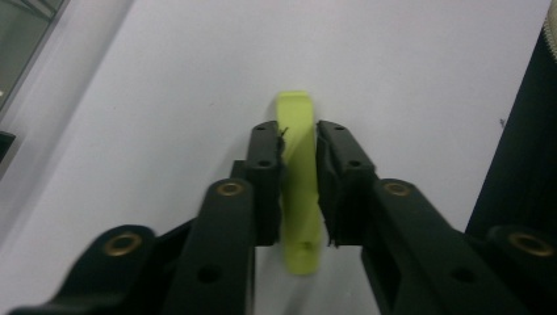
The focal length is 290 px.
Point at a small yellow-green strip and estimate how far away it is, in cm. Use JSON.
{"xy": [298, 190], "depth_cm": 9.2}
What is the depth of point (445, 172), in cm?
11.4
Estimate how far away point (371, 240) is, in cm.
7.1
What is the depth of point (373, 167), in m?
0.07
